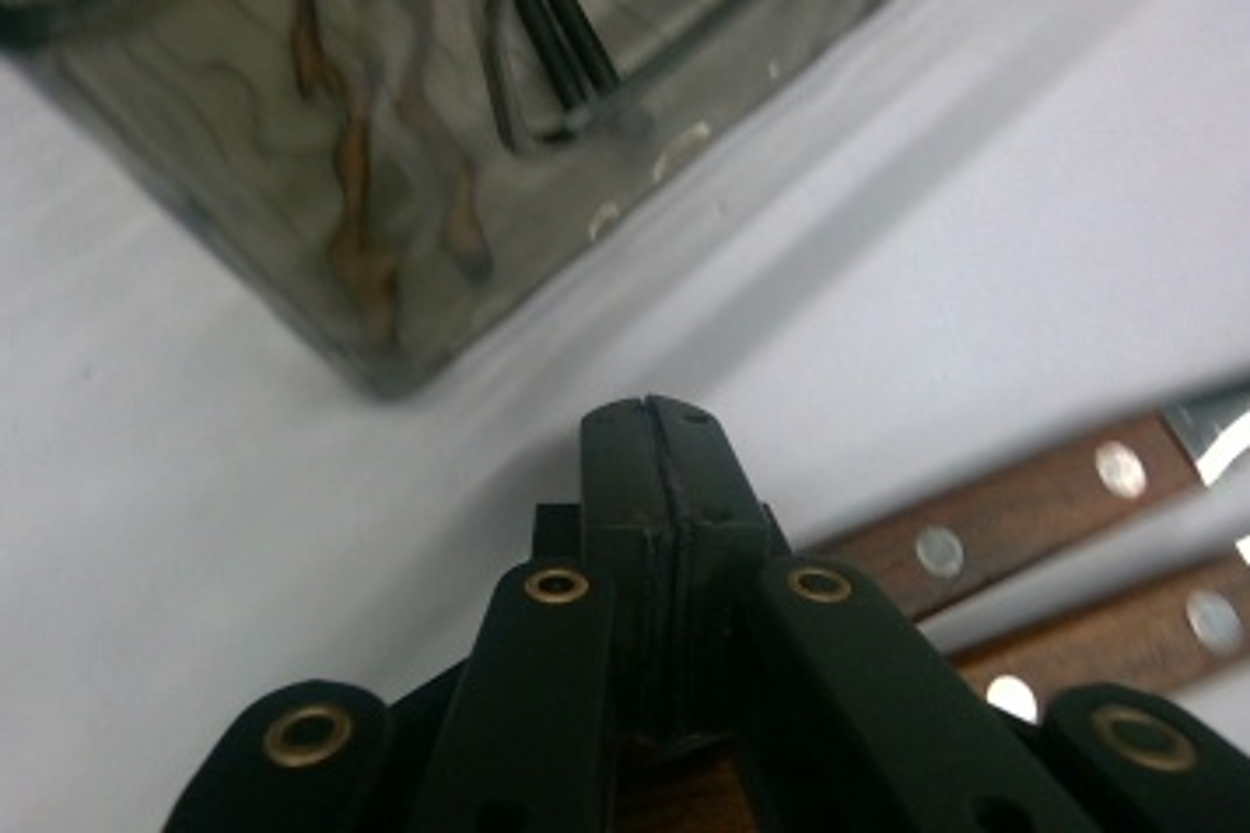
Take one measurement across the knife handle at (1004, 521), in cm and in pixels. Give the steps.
Actual span ≈ 1.3 cm
Edge pixels: (987, 478), (1022, 566)
Span in pixels = √((1022 − 987)² + (566 − 478)²) = 95 px
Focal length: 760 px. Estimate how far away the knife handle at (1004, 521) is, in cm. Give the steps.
Distance from the camera = focal length × actual span ÷ span in pixels = 760 × 1.3 ÷ 95 = 10.4 cm
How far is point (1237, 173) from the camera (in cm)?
12.3
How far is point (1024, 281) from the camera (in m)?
0.120
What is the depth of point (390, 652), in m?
0.111
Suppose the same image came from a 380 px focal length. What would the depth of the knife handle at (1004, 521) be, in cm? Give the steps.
Distance from the camera = focal length × actual span ÷ span in pixels = 380 × 1.3 ÷ 95 = 5.2 cm
